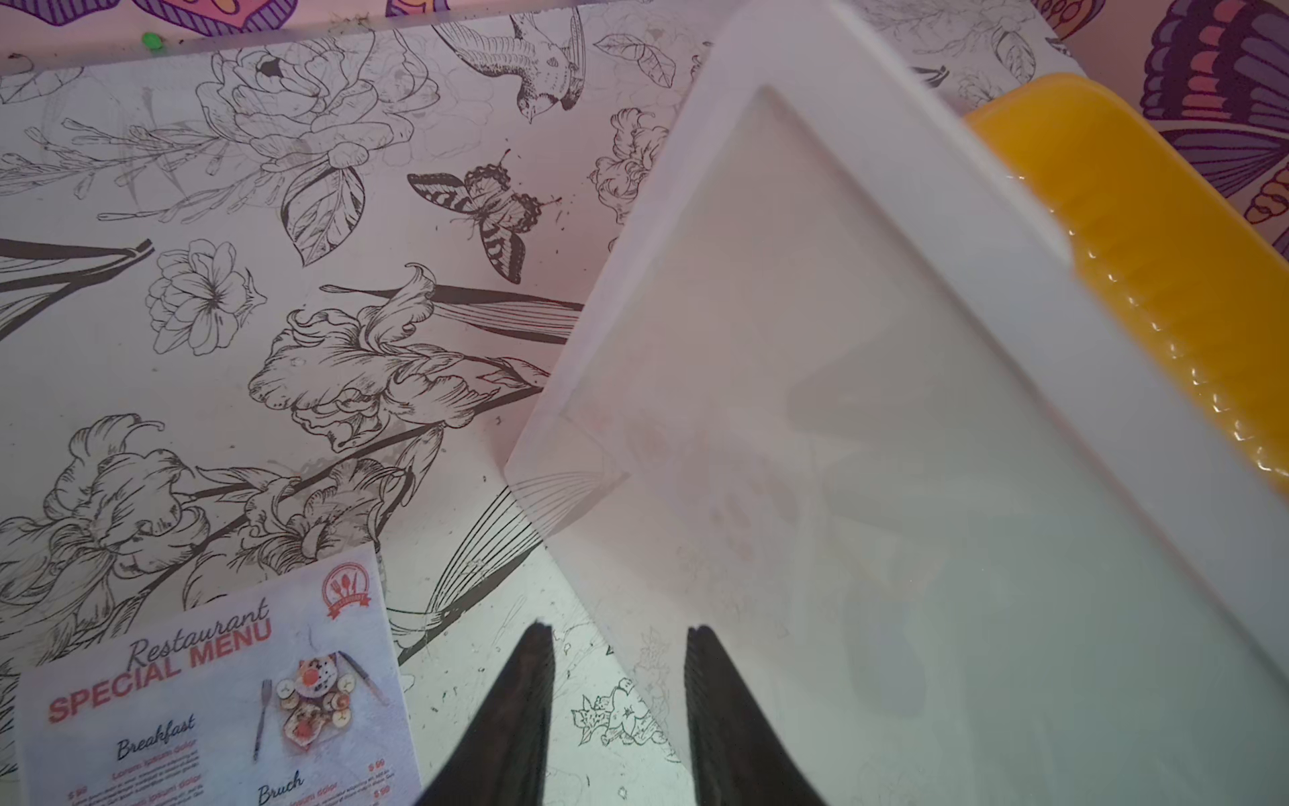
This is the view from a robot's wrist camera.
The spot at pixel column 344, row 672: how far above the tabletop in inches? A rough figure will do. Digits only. 0
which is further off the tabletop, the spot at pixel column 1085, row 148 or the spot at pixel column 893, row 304 spot at pixel column 893, row 304
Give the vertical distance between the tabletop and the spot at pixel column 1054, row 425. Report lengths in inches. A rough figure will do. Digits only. 8
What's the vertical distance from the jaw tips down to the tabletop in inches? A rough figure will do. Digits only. 6
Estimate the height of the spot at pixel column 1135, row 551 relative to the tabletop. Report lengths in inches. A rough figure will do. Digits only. 8
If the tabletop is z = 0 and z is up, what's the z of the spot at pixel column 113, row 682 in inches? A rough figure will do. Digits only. 0
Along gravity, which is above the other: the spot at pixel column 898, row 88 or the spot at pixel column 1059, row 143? spot at pixel column 898, row 88
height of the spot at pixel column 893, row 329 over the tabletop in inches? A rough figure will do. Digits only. 8
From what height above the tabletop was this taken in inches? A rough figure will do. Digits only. 10
